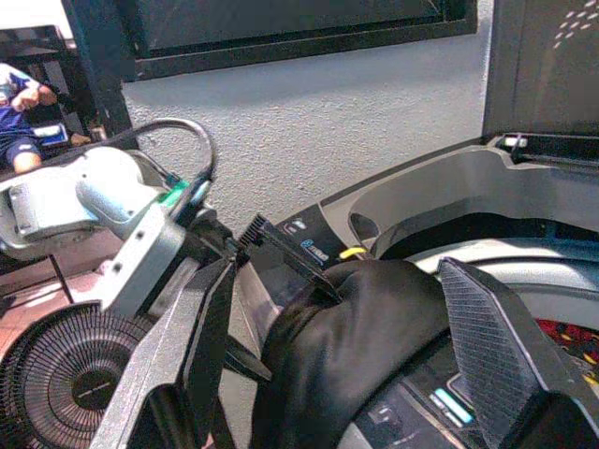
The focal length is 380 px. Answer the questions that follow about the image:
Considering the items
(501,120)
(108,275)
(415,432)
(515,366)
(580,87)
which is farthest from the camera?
(501,120)

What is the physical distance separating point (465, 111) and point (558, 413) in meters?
0.67

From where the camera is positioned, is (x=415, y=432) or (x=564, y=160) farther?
(x=564, y=160)

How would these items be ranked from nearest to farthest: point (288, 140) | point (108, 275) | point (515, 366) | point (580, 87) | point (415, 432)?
point (515, 366), point (415, 432), point (108, 275), point (580, 87), point (288, 140)

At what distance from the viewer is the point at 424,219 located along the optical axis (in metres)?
0.46

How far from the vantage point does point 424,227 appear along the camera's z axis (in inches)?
18.32

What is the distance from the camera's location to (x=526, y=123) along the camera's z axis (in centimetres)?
44.4

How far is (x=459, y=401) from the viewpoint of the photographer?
0.557 feet

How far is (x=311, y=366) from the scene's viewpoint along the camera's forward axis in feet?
0.70

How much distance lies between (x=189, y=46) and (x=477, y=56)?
1.589 ft

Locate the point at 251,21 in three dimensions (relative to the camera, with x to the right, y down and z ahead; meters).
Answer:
(-0.067, -0.273, 0.507)

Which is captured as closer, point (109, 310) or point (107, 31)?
point (109, 310)

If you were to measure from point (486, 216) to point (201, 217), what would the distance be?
393 mm

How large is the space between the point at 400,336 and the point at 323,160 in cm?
40.4

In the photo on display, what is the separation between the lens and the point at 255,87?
51.6cm

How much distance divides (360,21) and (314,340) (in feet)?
1.71

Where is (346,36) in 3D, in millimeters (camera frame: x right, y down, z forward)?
(68, -272, 548)

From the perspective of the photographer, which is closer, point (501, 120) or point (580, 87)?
point (580, 87)

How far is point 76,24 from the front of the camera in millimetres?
402

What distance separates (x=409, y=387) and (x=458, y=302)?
103 mm

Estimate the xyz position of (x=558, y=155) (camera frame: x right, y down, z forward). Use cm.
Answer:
(28.7, -7.2, 41.2)

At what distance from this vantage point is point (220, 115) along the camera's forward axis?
1.653ft

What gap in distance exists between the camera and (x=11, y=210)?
25.0 cm
